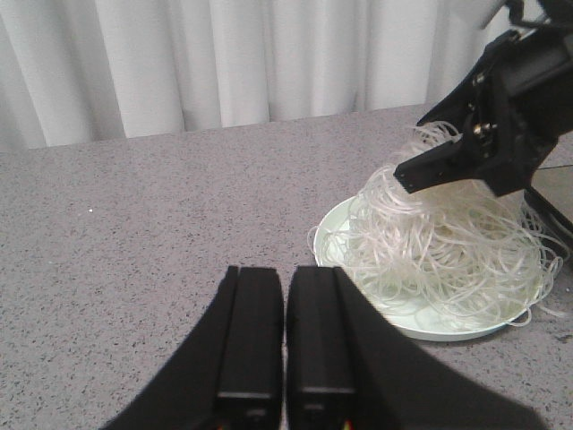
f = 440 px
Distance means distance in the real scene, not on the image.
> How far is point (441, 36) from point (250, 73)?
29.6cm.
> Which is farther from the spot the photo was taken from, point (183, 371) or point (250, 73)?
Point (250, 73).
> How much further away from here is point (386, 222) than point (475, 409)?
27.6cm.
